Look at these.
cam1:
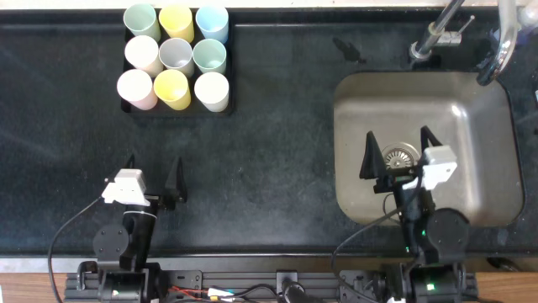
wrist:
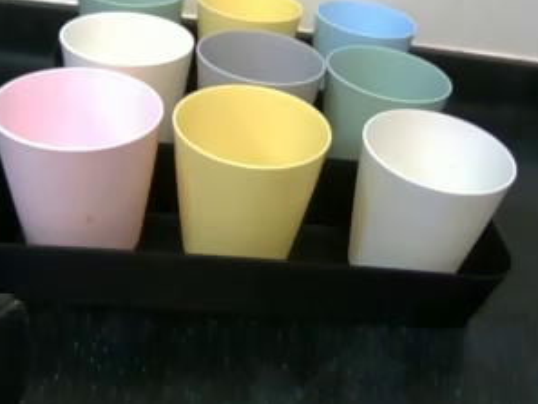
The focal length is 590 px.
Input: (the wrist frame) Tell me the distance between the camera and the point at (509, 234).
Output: 38.4 cm.
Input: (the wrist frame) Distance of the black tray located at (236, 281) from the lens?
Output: 27.2 cm.
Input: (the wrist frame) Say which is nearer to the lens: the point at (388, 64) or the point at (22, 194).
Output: The point at (22, 194).
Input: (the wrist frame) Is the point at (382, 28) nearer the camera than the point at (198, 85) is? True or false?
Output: False.
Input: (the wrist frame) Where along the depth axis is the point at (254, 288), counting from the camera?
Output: 27.6 cm.
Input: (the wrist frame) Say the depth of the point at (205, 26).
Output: 39.8 cm.
